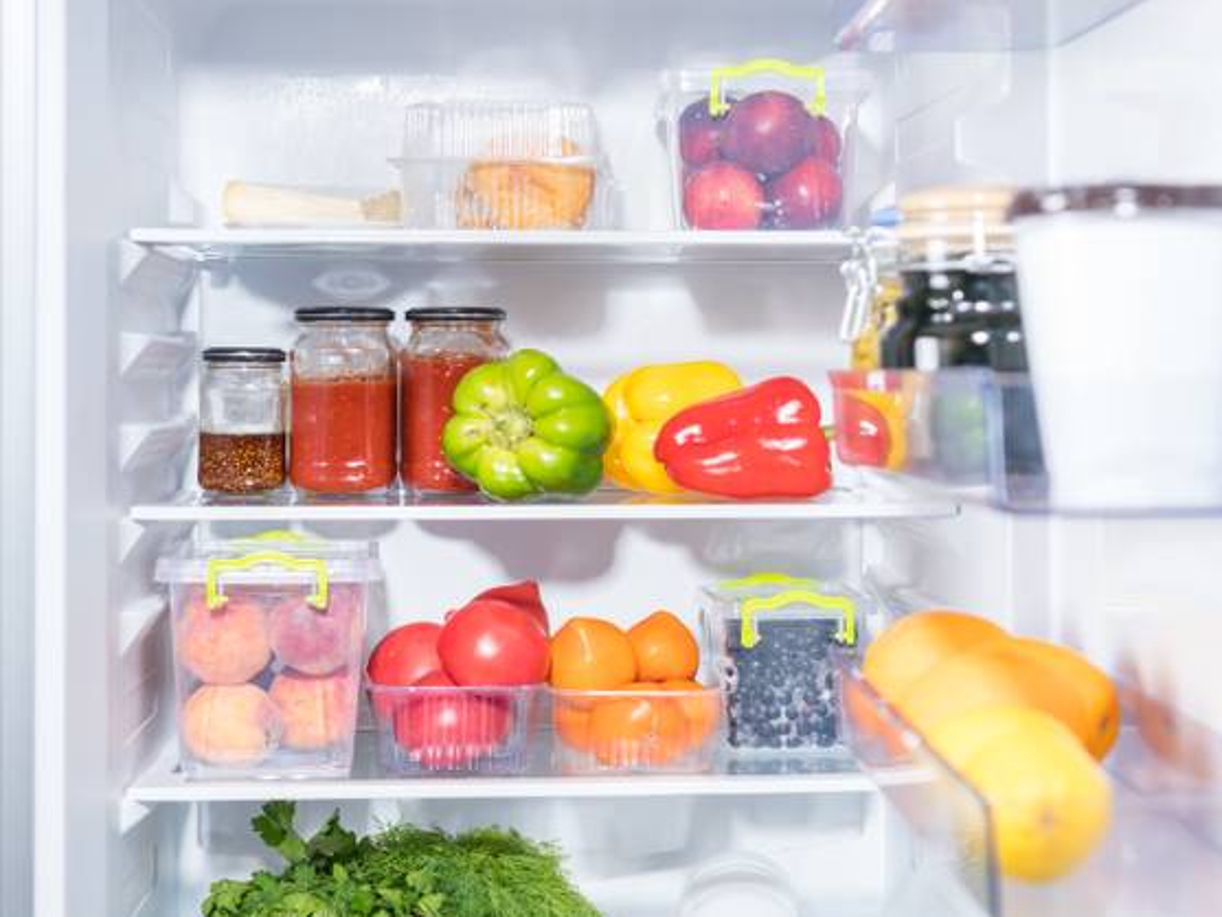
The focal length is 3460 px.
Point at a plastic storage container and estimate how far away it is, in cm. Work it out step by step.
Position in the image: (1139, 341)
Edges: (1128, 185), (1152, 507)
Span in pixels = √((1152 - 1128)² + (507 - 185)²) = 323 px
Real span ≈ 13.4 cm
Depth = focal length · real span / span in pixels = 3460 · 13.4 / 323 = 143.5 cm
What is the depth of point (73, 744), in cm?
213.5
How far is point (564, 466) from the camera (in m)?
2.320
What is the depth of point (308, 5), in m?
2.533
